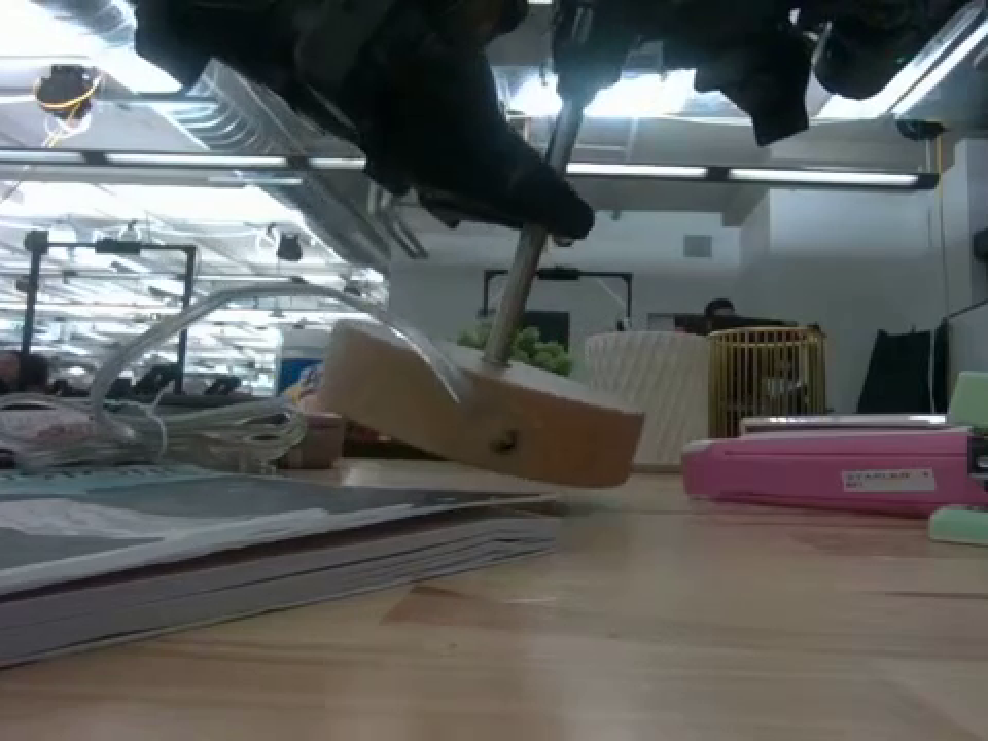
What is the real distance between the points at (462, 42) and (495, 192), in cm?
8.5
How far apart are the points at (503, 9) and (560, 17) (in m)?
0.099
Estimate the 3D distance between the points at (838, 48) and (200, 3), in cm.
35.3
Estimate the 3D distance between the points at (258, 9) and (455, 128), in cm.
9.7
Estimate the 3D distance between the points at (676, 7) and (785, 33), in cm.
6.5
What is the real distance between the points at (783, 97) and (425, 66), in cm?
26.4
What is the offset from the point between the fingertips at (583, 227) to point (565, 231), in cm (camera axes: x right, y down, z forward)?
-0.8, 0.3, -0.6
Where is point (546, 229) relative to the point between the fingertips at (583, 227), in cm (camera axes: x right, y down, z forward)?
-1.7, 0.0, 0.6
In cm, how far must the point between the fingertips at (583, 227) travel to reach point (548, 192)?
2.4
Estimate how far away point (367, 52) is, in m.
0.210
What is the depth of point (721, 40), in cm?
35.7
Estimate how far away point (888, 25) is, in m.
0.388
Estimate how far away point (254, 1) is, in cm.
27.9
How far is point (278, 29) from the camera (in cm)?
27.9
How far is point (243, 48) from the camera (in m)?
0.287
